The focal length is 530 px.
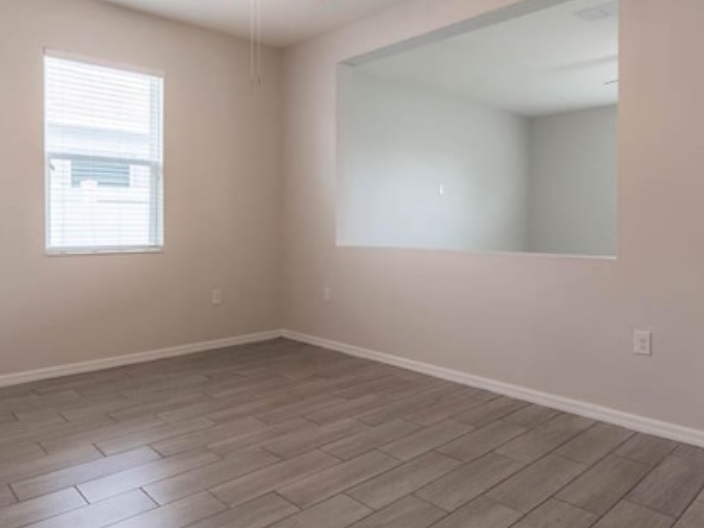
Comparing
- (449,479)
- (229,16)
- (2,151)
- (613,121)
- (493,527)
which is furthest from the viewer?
(613,121)

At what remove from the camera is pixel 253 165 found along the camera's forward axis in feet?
15.3

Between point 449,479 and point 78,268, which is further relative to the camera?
point 78,268

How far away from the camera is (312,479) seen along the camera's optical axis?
220 cm

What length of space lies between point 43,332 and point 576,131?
699 cm

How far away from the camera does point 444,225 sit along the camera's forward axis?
663 centimetres

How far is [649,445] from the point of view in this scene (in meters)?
2.55

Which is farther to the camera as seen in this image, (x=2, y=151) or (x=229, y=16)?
(x=229, y=16)

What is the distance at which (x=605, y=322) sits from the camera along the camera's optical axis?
2.84 metres

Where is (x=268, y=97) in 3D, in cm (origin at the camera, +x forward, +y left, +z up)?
(475, 77, 154)

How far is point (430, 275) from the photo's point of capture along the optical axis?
3.72 meters

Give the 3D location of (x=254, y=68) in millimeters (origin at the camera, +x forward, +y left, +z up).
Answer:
(4611, 872, 1756)

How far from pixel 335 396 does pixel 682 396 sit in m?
1.82

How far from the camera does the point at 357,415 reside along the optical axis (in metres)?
2.94

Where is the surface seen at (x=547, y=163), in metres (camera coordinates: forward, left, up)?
(7.80, -2.91, 1.51)

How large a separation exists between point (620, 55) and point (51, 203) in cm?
366

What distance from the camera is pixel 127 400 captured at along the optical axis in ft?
10.4

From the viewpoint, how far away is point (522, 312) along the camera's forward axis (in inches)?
126

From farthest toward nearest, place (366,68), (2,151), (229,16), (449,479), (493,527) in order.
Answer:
1. (366,68)
2. (229,16)
3. (2,151)
4. (449,479)
5. (493,527)

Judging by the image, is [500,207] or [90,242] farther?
[500,207]

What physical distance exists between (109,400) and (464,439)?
2.08 metres

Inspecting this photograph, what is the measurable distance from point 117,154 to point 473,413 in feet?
10.1

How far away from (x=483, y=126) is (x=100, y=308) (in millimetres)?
5311
